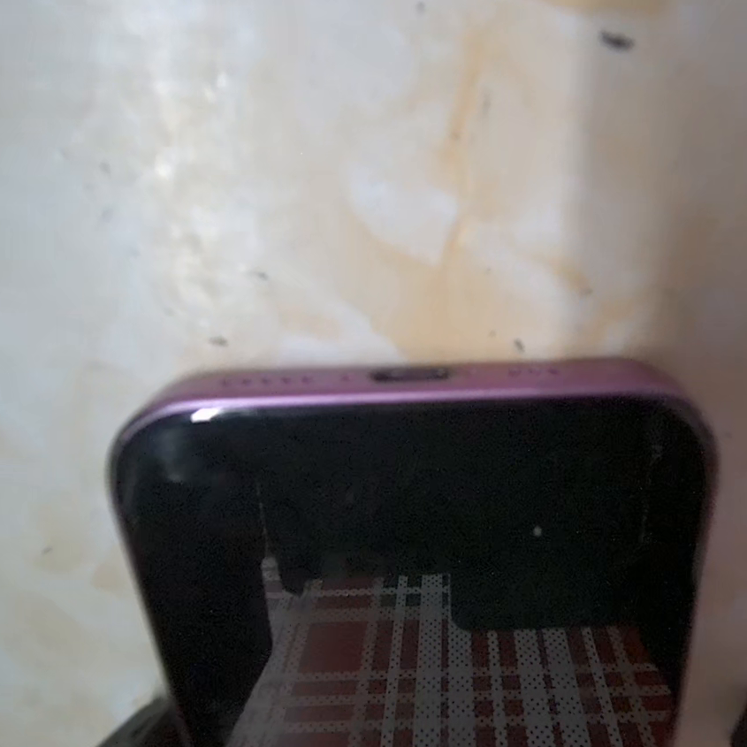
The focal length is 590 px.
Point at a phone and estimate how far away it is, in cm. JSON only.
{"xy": [413, 545], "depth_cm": 7.4}
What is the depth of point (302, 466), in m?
0.070
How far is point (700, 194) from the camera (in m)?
0.064
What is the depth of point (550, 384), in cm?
6.8
